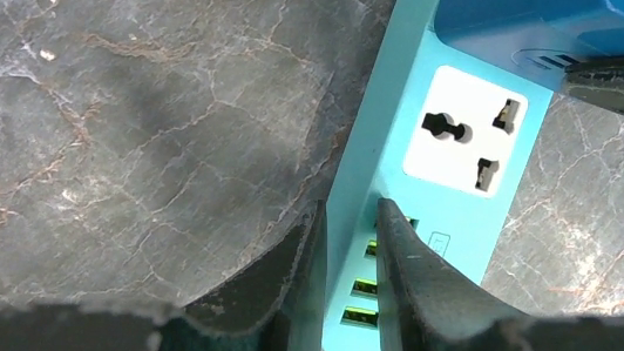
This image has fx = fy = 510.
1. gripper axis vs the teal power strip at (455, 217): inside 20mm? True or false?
false
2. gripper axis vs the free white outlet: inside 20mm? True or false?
false
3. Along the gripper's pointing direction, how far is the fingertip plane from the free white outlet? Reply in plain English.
Around 20mm to go.
